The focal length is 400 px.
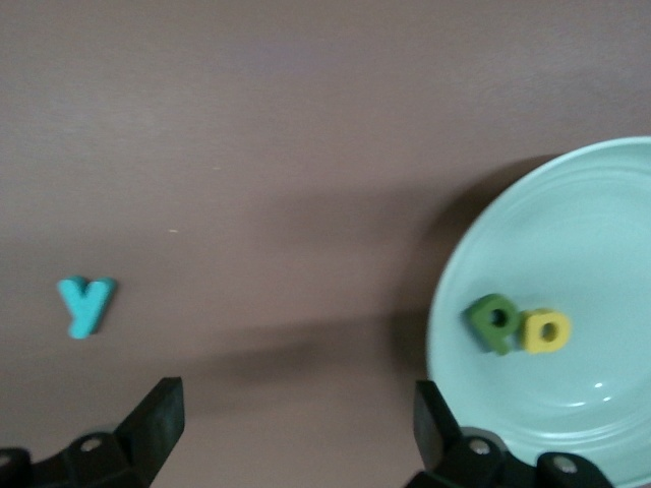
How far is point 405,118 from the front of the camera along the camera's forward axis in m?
0.201

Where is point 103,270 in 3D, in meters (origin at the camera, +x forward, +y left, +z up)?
(0.207, 0.119, -0.013)

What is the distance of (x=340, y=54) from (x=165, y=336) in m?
0.174

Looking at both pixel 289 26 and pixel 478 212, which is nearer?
pixel 289 26

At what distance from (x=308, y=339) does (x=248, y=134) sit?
0.377ft

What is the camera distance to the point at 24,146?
192mm

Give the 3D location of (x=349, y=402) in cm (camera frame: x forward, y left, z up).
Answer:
(23.2, -1.3, -9.2)

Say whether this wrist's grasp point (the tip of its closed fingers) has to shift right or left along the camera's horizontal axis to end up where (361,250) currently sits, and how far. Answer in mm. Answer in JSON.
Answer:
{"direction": "right", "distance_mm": 29}

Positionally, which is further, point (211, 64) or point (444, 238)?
point (444, 238)

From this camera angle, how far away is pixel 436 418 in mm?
119

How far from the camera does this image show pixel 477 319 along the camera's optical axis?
21.5 cm

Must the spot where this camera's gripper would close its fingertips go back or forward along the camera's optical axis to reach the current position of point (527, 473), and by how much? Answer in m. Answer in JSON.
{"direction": "back", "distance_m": 0.063}

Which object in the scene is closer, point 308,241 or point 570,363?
point 308,241

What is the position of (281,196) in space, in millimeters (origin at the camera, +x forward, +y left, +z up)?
(205, 24, 25)

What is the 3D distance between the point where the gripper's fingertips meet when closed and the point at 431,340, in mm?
73

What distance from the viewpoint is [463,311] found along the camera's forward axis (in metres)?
0.218

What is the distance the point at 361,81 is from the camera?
196 mm

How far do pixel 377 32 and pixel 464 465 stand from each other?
18.5 centimetres

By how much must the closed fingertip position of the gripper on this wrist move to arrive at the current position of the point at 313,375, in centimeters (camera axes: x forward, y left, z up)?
(6.3, -0.3, -1.5)

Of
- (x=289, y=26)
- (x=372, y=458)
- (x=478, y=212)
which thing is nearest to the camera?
(x=289, y=26)

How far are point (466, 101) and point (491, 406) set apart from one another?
172 mm

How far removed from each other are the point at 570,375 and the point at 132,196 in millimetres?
267

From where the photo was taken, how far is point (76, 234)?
7.95 inches

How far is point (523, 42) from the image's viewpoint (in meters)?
0.197

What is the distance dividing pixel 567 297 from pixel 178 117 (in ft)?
0.760

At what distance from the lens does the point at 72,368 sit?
21.7 cm

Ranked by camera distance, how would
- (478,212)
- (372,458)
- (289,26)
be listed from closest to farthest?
(289,26), (478,212), (372,458)
